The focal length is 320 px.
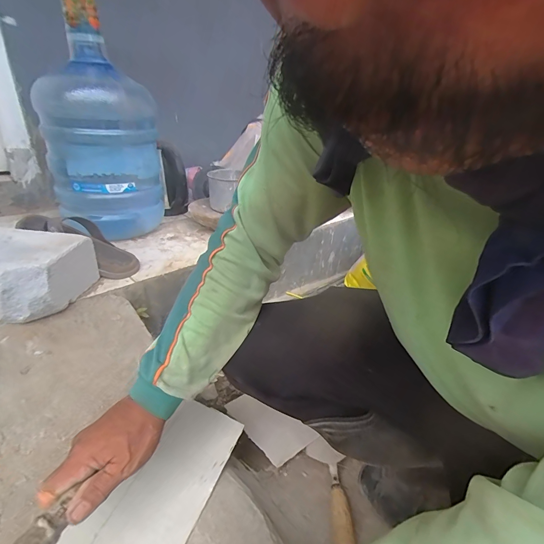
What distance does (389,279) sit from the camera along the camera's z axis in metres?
0.282

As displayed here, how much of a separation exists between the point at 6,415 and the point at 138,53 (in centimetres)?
106.2

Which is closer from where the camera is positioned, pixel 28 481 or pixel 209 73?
pixel 28 481

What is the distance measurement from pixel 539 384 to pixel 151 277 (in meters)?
0.672

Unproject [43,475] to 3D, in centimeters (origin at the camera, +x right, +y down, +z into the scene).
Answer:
(-29.3, 26.0, 41.4)

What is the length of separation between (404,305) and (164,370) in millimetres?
273

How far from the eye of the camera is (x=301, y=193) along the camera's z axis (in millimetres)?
347

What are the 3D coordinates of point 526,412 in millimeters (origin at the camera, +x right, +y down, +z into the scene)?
(135, 75, 172)

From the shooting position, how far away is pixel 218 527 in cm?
41.5

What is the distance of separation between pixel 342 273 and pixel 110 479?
990 mm

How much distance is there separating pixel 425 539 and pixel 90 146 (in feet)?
2.815

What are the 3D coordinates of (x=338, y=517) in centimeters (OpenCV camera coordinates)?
(9.9, 36.9, 48.6)

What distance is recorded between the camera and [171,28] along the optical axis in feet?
3.669

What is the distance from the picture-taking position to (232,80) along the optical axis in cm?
133.8

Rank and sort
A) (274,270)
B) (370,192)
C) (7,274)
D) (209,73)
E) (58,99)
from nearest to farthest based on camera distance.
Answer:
(370,192)
(274,270)
(7,274)
(58,99)
(209,73)

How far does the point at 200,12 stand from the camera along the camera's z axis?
117.0cm

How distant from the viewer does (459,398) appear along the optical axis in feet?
0.777

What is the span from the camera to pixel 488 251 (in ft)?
0.465

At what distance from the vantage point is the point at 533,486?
13.9cm

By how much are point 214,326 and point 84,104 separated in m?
0.619

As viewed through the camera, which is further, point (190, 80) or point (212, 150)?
point (212, 150)

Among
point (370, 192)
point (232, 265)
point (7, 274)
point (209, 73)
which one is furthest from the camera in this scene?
point (209, 73)

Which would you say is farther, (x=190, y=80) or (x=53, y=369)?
(x=190, y=80)
